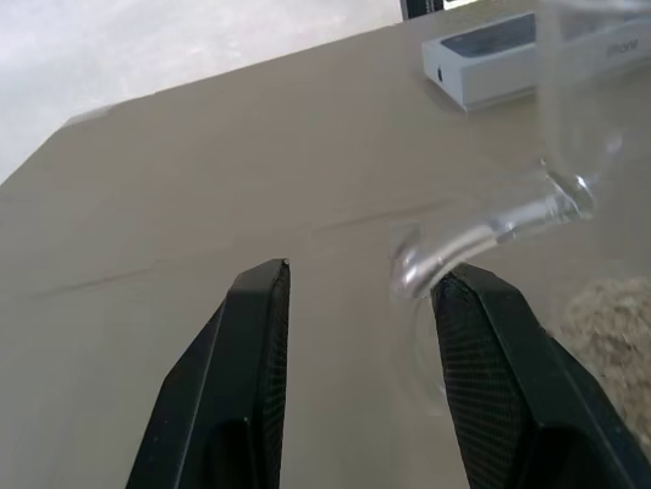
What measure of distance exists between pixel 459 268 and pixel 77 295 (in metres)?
0.239

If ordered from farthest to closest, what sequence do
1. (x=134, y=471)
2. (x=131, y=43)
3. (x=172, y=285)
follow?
(x=131, y=43) > (x=172, y=285) > (x=134, y=471)

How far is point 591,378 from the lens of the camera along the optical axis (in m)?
0.064

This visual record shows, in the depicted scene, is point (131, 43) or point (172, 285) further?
point (131, 43)

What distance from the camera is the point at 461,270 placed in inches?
3.51

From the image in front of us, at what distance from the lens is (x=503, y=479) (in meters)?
0.065

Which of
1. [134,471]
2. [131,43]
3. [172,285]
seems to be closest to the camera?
[134,471]

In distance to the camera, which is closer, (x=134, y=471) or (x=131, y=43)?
(x=134, y=471)

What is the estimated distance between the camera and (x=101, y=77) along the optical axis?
29.17 inches

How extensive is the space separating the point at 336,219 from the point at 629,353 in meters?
0.152

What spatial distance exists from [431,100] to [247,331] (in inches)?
12.20

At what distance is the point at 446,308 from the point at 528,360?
0.083 ft

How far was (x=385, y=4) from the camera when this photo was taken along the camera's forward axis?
0.726 m

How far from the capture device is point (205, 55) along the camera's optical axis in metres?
0.736

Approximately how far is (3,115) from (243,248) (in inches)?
28.79

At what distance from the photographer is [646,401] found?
11.5 centimetres

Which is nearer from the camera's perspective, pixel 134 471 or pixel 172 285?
pixel 134 471

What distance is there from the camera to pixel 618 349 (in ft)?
0.414

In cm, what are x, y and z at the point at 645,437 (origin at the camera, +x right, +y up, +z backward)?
(7.3, -4.4, -11.0)

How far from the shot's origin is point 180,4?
0.694 metres

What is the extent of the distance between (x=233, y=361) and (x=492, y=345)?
0.036 metres

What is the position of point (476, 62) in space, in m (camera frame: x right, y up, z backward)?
(0.098, 0.118, -0.311)

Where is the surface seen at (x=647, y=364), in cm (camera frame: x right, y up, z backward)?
(8.1, -3.0, -12.1)
